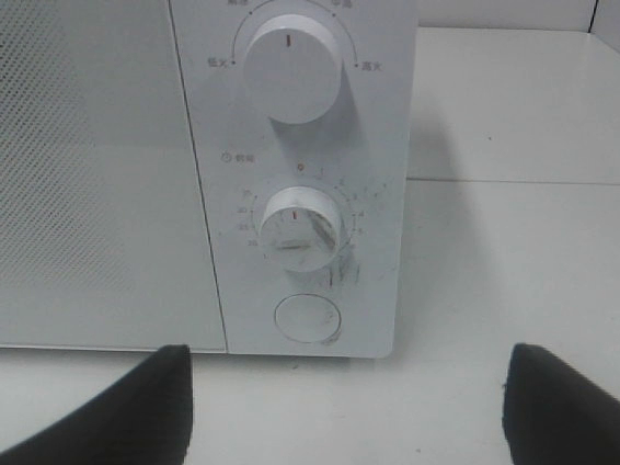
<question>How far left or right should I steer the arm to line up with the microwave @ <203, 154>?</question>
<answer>left: 62 millimetres</answer>
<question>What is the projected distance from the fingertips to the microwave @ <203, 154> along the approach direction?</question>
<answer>~140 millimetres</answer>
